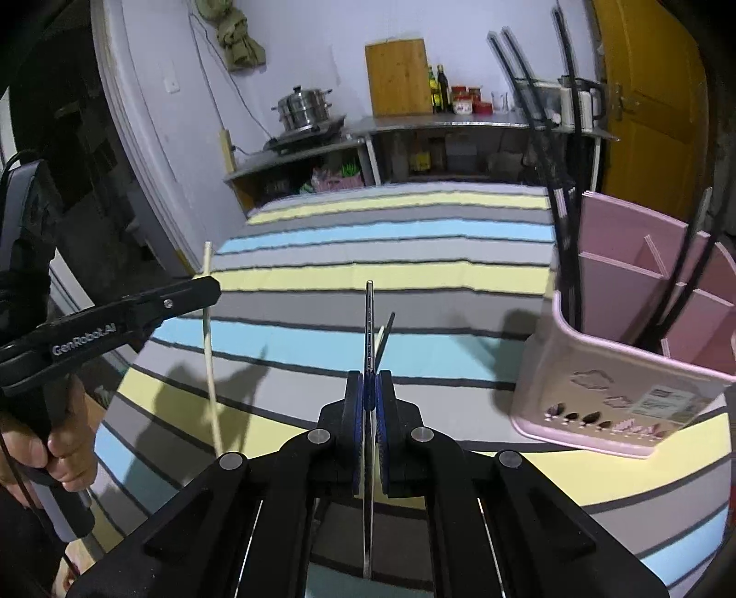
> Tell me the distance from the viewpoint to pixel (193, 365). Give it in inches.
11.4 in
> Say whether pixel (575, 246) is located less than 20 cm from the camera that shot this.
yep
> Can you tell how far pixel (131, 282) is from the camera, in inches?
87.1 in
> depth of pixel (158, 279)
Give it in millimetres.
2048 mm
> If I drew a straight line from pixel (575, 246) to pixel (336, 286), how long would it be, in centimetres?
26.0 cm
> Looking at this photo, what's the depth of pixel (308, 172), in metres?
1.285 m
